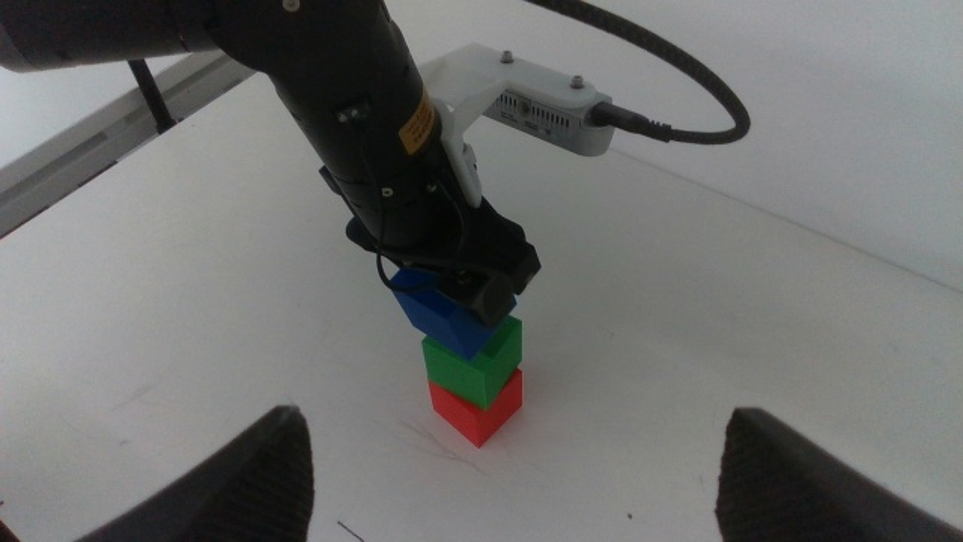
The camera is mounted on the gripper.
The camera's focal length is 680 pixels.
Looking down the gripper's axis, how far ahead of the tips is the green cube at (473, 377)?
30.3 centimeters
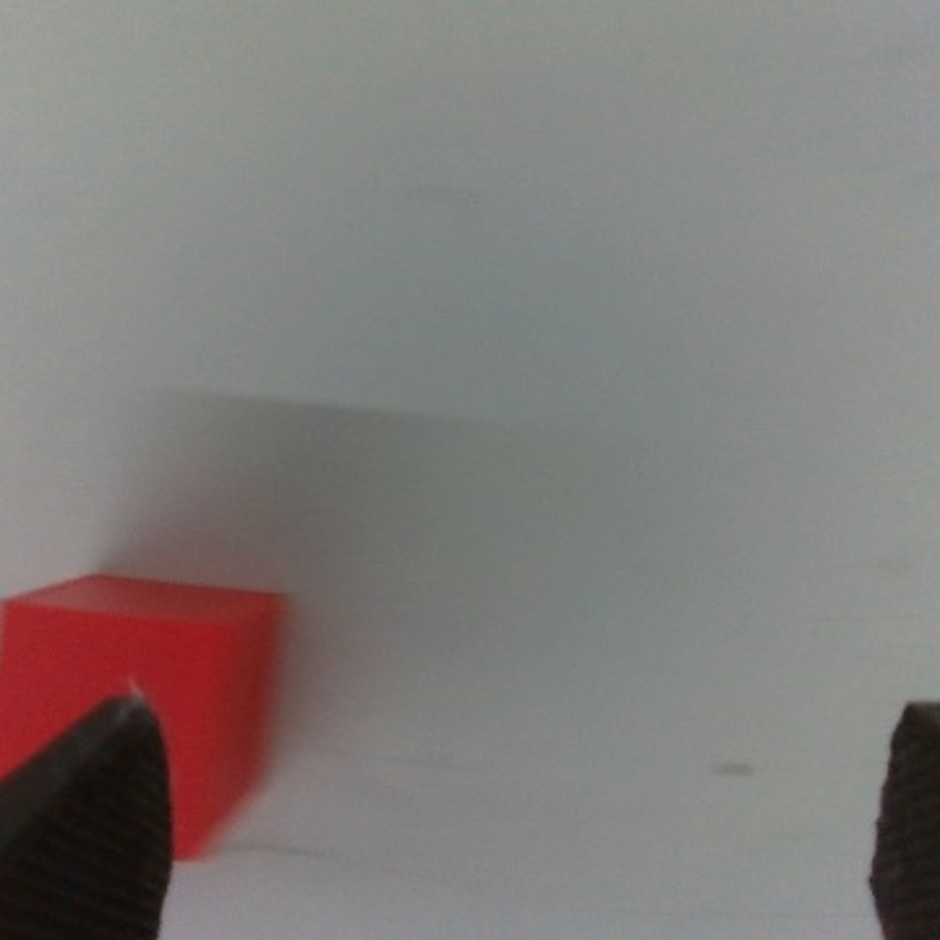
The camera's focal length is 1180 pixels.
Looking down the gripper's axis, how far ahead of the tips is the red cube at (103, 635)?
9.5 centimeters
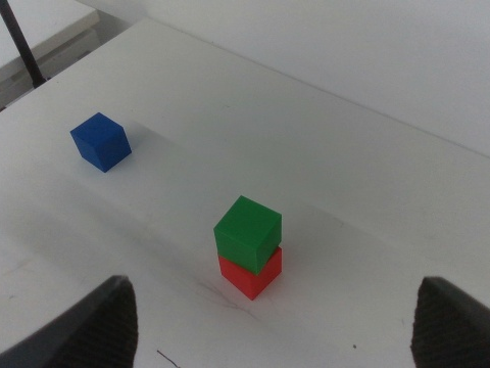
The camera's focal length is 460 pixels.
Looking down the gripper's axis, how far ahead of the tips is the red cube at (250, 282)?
32.2 centimeters
